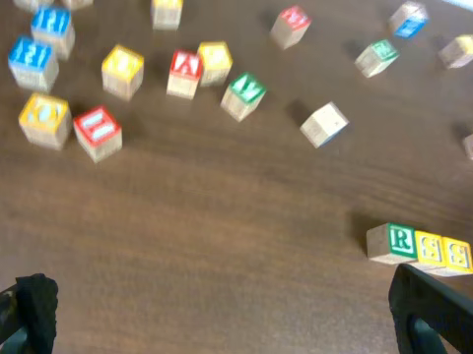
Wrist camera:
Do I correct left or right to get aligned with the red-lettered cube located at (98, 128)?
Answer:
left
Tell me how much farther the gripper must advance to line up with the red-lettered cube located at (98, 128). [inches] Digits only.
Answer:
7.6
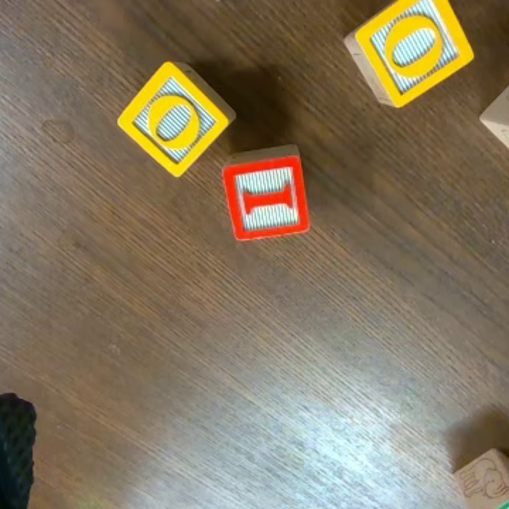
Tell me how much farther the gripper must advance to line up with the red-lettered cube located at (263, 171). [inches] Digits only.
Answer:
3.8
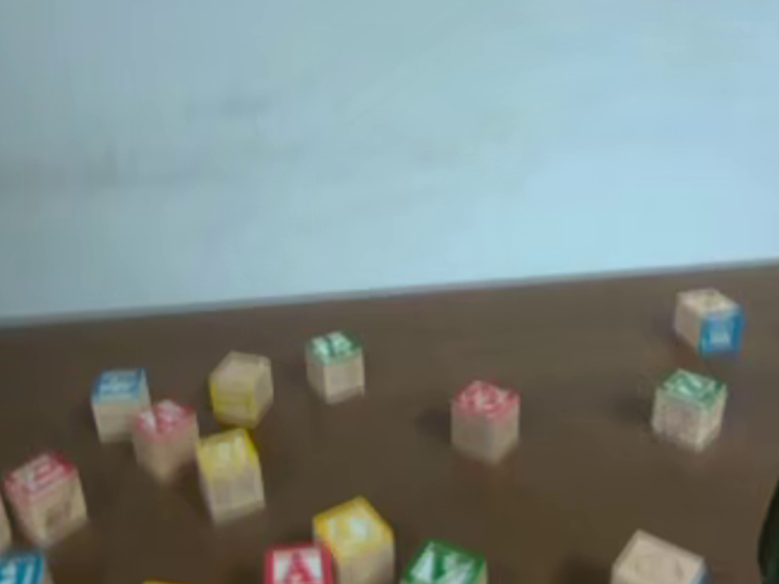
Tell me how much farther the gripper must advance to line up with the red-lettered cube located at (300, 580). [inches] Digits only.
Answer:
7.1
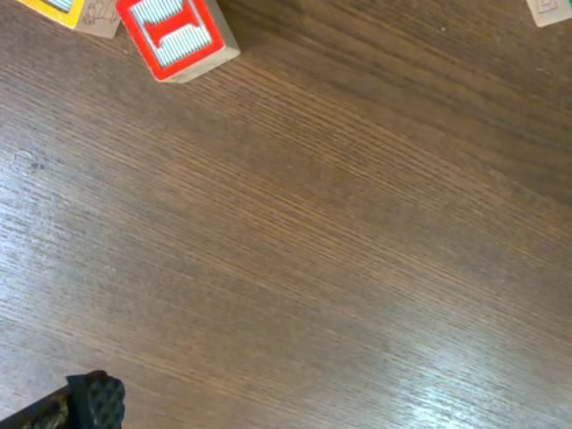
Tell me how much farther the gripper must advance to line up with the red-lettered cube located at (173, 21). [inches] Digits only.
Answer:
4.1
